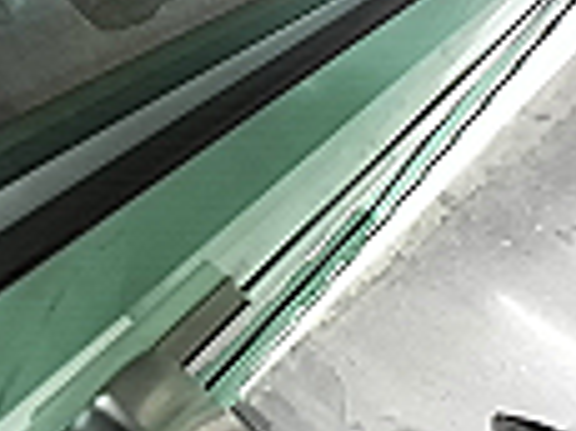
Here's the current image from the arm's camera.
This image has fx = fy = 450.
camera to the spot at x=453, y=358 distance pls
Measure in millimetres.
about 1225 mm

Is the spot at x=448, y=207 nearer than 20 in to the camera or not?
no

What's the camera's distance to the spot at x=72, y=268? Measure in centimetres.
about 15.0 cm

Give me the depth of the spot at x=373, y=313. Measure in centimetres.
about 134.2 cm

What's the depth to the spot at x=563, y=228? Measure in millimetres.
about 951 mm

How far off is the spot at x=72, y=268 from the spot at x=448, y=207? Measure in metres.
about 1.042 m

